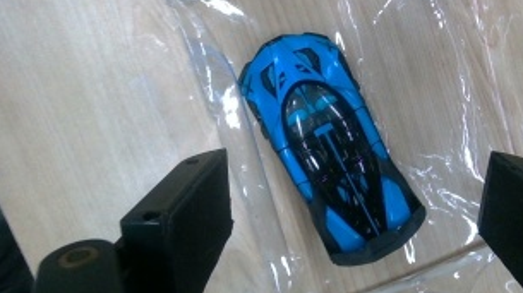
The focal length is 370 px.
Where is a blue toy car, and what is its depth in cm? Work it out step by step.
Position in the image: (299, 88)
Opposite edges: (273, 39), (387, 252)
Size in the image = √((387 − 273)² + (252 − 39)²) = 242 px
Physical size ≈ 15.0 cm
Distance from the camera = focal length × physical size ÷ size in the image = 370 × 15.0 ÷ 242 = 22.9 cm
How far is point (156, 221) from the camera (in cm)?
6.6
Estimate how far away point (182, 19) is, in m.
0.236
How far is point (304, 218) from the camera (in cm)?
26.3
